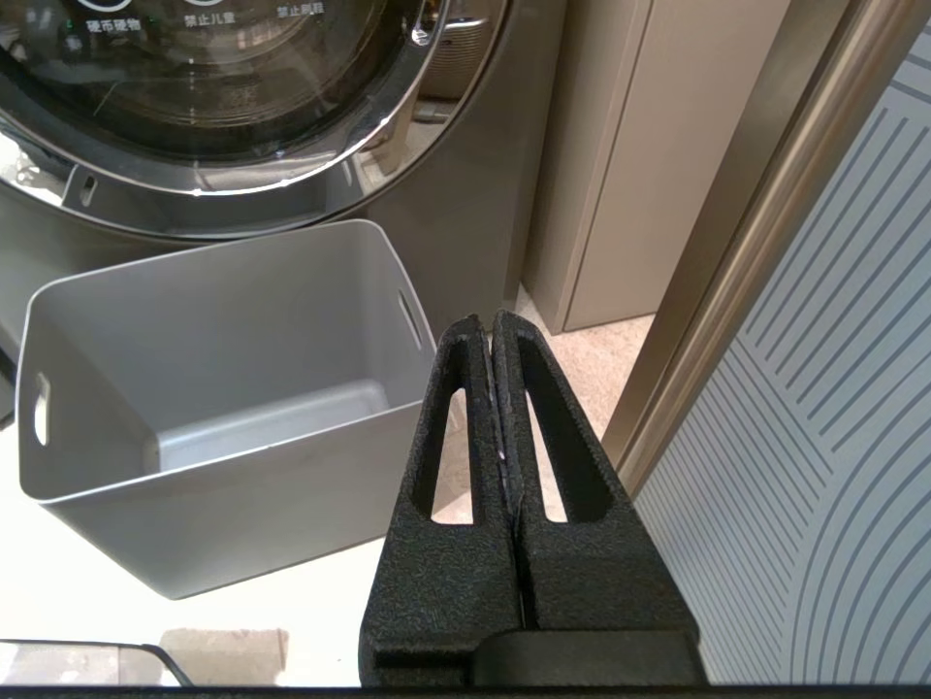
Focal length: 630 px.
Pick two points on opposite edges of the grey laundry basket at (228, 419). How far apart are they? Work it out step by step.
Actual size ≈ 36.2 cm
Endpoints: (191, 250), (262, 572)
Size in the image = √((262 − 191)² + (572 − 250)²) = 330 px
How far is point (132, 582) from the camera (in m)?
0.725
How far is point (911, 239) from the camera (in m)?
0.278
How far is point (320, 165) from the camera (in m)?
0.613
